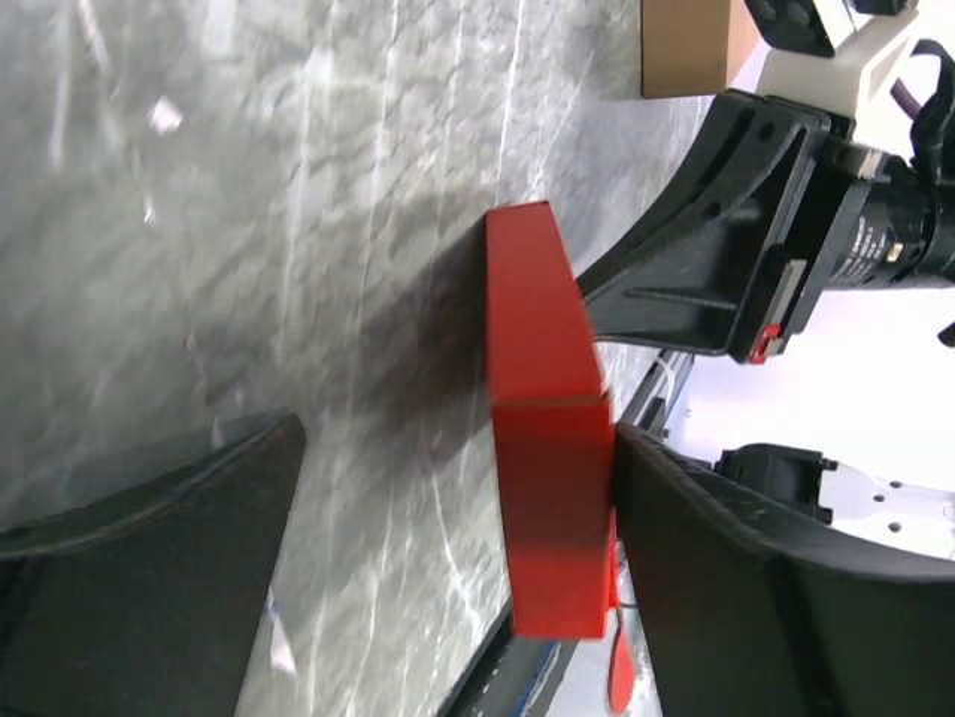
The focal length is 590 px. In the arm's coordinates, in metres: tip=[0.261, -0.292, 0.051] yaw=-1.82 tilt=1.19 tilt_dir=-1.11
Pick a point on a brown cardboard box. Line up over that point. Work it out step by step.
Brown cardboard box: at (697, 41)
Spot straight below the gripper: (452, 431)
Gap right in the picture ≈ 0.275 m
Gap up in the picture ≈ 0.161 m
Picture right, in the arm's axes = (cos(yaw), sin(yaw)) = (cos(-1.82), sin(-1.82)) = (-0.247, -0.969)
Picture up, in the arm's axes = (-sin(yaw), cos(yaw)) = (0.969, -0.247)
Move = gap right * picture right + gap up * picture up = 0.275 * (-0.247, -0.969) + 0.161 * (0.969, -0.247) = (0.088, -0.306) m
New position = tip + move = (0.261, -0.292) + (0.088, -0.306) = (0.349, -0.598) m
Length of the move = sqrt(0.088^2 + (-0.306)^2) = 0.318 m
Lined up already (within 0.02 m)? 0.318 >= 0.02, so no
